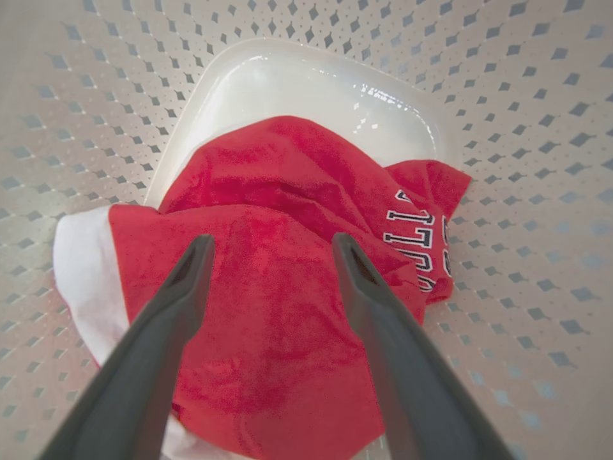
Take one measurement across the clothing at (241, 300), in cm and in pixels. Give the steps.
Real size ~ 18.0 cm
Opposite edges: (198, 436), (299, 119)
Size in the image = sqrt((299 - 198)**2 + (436 - 119)**2) = 333 px
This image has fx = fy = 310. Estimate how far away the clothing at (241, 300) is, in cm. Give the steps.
Depth = focal length * real size / size in the image = 310 * 18.0 / 333 = 16.8 cm
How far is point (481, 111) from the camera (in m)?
0.156
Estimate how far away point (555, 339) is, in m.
0.099
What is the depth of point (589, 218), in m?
0.099
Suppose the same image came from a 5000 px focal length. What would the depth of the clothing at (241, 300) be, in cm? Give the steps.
Depth = focal length * real size / size in the image = 5000 * 18.0 / 333 = 270.3 cm
